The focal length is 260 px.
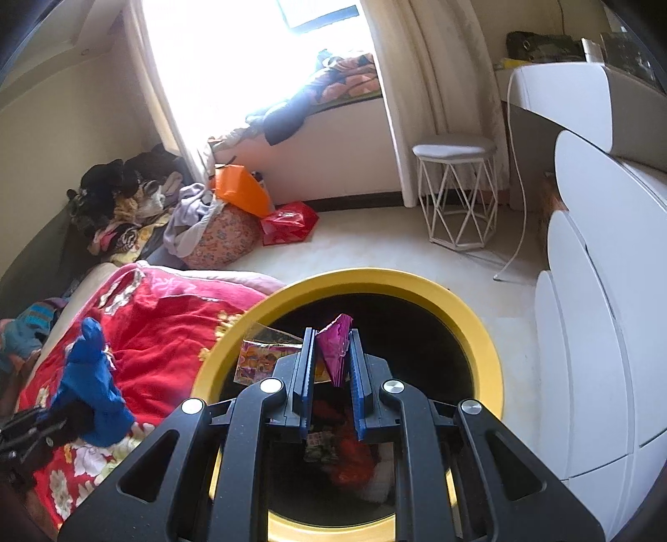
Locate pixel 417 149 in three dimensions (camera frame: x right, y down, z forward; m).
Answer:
(0.326, -0.477, 0.857)

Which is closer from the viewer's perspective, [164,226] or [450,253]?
[450,253]

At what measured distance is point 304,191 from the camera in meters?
1.61

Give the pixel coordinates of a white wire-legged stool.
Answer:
(456, 191)

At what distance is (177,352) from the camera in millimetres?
279

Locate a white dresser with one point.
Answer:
(592, 292)

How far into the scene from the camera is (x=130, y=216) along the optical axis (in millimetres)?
1315

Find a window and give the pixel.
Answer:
(232, 49)

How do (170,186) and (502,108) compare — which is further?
(170,186)

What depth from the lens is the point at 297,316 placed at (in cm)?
28.6

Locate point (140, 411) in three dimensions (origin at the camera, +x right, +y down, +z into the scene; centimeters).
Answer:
(-23.6, 16.9, 21.3)

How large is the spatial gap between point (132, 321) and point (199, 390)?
0.928ft

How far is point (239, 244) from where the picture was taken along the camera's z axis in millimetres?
1510

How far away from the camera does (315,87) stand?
1.10m

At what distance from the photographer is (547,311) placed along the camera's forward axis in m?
0.48

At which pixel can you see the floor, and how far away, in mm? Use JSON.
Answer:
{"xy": [375, 246], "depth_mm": 1214}

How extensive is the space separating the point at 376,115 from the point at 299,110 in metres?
0.41

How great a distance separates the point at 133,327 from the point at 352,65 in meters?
1.38

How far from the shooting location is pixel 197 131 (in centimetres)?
150.3

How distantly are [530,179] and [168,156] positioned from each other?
7.747 ft

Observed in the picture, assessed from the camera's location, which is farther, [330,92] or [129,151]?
[129,151]
